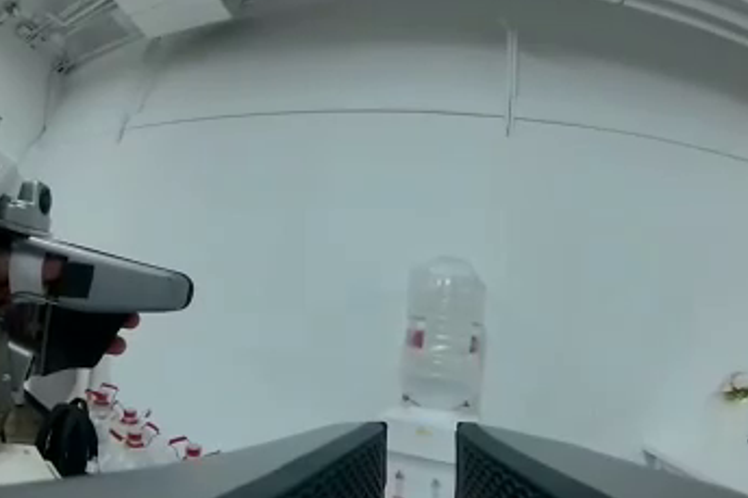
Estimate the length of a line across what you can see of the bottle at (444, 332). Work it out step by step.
Physical size ≈ 23.4 cm
Endpoints: (408, 332), (482, 334)
Size in pixels = √((482 − 408)² + (334 − 332)²) = 74 px
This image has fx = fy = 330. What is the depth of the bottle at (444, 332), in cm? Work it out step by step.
Depth = focal length × physical size ÷ size in pixels = 330 × 23.4 ÷ 74 = 104.4 cm
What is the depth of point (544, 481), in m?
0.068
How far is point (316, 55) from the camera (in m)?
1.678
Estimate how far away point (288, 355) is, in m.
1.286
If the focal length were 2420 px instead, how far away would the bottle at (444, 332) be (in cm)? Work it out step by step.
Depth = focal length × physical size ÷ size in pixels = 2420 × 23.4 ÷ 74 = 765.2 cm
